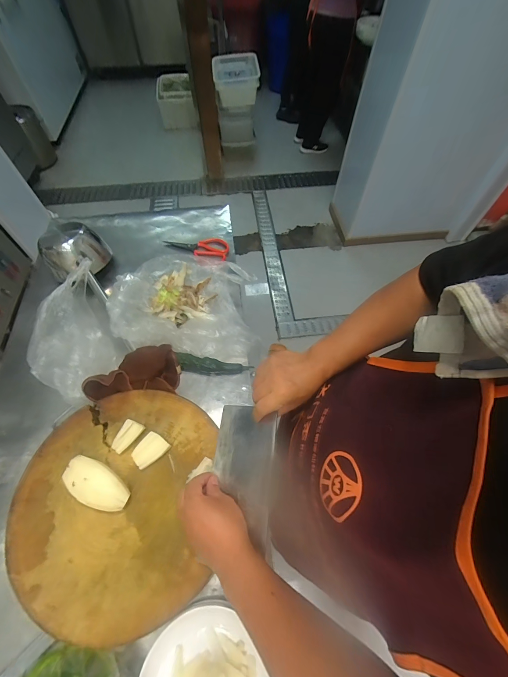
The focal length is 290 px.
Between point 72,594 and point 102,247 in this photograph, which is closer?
point 72,594

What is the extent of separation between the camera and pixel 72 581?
42.7 centimetres

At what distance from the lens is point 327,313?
259.5 centimetres

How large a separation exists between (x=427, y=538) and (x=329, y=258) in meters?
2.119

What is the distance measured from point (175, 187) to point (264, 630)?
2592mm

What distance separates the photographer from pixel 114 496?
0.455 m

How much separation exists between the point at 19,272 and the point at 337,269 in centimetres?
211.4

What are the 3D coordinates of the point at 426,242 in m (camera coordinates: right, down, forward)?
(1.223, -0.682, 2.021)

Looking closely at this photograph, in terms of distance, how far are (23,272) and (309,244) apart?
182.7 cm

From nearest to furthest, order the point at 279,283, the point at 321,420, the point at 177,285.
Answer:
the point at 321,420 → the point at 177,285 → the point at 279,283

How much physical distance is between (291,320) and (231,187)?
4.488 feet

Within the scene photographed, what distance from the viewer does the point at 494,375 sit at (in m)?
0.203

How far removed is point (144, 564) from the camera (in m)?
0.437

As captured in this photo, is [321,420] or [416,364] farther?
[321,420]

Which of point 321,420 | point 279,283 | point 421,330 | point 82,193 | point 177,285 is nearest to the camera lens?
point 421,330

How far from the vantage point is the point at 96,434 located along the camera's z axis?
20.94 inches

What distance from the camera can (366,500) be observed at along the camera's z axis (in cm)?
27.2

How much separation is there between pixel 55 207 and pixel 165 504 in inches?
98.14

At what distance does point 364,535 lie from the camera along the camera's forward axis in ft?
0.856

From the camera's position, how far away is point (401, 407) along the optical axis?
0.905ft

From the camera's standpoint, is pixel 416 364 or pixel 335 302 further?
pixel 335 302

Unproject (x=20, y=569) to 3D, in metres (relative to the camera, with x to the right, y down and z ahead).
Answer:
(-0.354, 0.350, 0.432)

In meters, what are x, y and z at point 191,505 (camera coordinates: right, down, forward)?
(-0.086, 0.231, 0.393)
